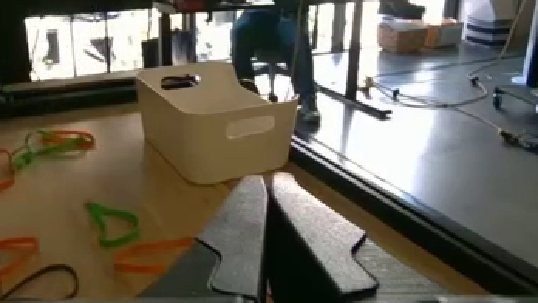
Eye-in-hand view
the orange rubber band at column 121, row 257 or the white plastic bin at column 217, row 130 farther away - the white plastic bin
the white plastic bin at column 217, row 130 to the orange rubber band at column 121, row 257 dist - 15.8 cm
